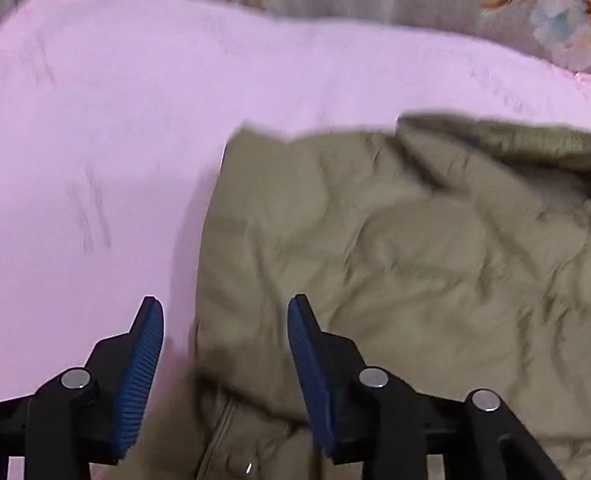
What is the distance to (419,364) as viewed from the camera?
15.5cm

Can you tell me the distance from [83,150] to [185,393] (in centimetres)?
22.9

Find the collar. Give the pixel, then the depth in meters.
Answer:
(532, 154), 0.276 meters

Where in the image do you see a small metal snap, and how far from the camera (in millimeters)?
(238, 467), 143 millimeters

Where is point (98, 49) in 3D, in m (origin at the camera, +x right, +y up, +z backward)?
(-0.210, 0.208, -0.346)

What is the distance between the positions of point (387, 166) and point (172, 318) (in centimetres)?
18.1

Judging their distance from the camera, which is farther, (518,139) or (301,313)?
(518,139)

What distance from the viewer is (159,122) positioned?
1.031 feet

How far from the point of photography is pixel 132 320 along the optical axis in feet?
0.677

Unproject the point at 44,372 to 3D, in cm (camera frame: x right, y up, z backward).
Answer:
(-13.7, -8.0, -17.6)

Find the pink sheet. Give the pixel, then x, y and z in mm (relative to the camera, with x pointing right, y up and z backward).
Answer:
(49,198), at (-190, 29, -256)

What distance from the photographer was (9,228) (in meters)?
0.235

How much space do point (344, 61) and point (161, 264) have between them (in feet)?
1.077

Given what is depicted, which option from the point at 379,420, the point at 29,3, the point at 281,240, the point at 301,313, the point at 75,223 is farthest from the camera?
the point at 29,3

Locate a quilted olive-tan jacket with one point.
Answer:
(444, 274)

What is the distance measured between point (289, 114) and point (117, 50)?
0.205m

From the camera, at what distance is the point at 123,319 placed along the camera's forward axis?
20.6cm

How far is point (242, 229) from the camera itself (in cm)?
19.9

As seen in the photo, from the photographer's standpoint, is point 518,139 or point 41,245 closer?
point 41,245

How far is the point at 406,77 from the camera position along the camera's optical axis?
15.95 inches

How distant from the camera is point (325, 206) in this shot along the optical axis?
0.225m
